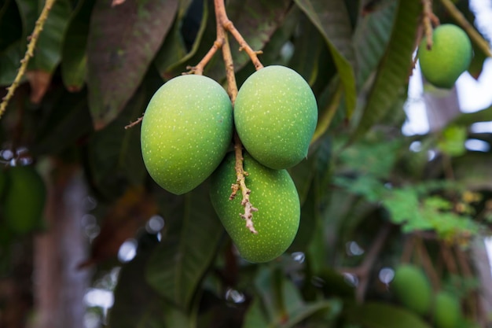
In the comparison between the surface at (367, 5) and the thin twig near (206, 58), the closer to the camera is the thin twig near (206, 58).
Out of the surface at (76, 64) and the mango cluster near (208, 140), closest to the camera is the mango cluster near (208, 140).
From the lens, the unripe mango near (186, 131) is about 67.2 centimetres away.
